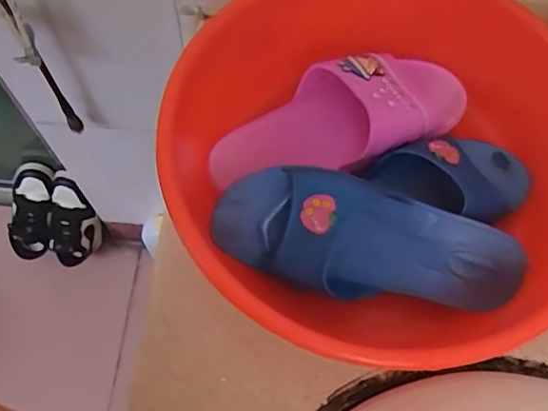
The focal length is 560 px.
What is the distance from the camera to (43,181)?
113.9 cm

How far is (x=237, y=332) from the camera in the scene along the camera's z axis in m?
0.448

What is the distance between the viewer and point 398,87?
1.574 ft

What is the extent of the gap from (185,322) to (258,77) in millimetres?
212

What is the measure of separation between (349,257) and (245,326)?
11.2 cm

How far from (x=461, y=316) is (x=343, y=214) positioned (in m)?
0.128

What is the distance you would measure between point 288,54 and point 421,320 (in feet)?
0.795

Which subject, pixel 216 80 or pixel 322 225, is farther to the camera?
pixel 216 80

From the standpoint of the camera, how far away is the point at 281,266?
39.5 cm

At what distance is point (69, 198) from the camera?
1.155 meters

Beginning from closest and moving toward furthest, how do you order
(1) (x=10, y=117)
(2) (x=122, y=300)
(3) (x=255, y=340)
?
(3) (x=255, y=340) → (1) (x=10, y=117) → (2) (x=122, y=300)

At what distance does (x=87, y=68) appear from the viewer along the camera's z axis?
67.6 centimetres

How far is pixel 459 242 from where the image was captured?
41.8 centimetres

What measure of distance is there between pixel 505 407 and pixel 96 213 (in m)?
0.933

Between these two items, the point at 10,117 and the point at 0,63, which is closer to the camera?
the point at 0,63

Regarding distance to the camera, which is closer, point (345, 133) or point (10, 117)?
point (345, 133)

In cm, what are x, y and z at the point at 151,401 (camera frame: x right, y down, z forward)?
(-9.3, 15.0, 43.0)

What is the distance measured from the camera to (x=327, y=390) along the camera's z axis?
0.427m

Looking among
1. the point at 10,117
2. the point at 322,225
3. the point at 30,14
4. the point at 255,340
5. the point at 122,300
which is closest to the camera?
the point at 322,225

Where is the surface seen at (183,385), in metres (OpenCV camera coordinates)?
(-0.070, 0.139, 0.433)

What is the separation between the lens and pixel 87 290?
1.238m

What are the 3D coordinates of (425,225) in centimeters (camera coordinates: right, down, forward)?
(11.4, 1.5, 41.6)
